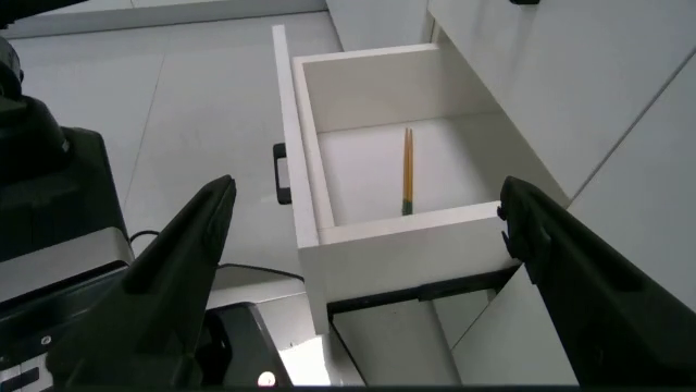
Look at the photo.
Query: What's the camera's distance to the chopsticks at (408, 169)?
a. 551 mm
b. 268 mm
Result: a. 551 mm
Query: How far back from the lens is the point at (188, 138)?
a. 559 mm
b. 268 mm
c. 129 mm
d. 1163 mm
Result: d. 1163 mm
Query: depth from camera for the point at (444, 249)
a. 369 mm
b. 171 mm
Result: a. 369 mm
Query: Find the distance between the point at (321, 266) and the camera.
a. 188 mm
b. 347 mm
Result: b. 347 mm
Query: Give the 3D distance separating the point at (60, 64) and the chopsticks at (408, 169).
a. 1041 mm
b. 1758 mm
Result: b. 1758 mm
